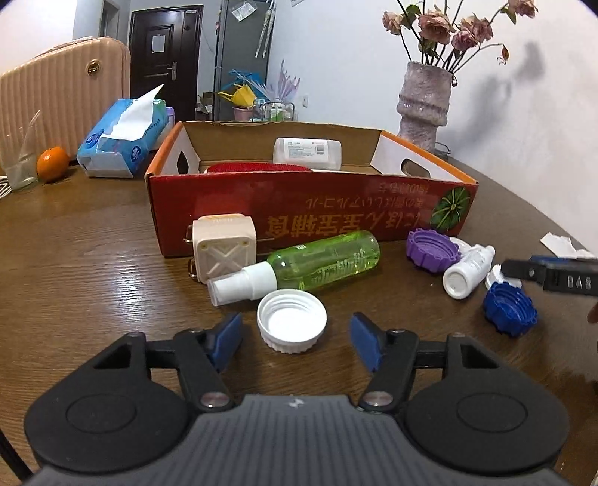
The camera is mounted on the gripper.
The white cap located at column 291, row 321 is at a depth of 0.158 m.
Measured from the camera, the farther of the white container located at column 306, row 152 and the beige cube located at column 224, row 247 is the white container.
Checking the white bottle located at column 467, row 270 against the purple lid located at column 432, row 249, the one with less depth is the white bottle.
Relative to the camera, the red cardboard box located at column 299, row 209 sits at a depth of 0.215 m.
Comparing the green spray bottle located at column 321, row 259 and the tissue pack located at column 121, row 141, the smaller distance from the camera belongs to the green spray bottle.
The scene depth at the spot at pixel column 422, row 353 is 0.090 m.
The z-distance from the camera to the spot at pixel column 106, row 362 is 0.071 m.
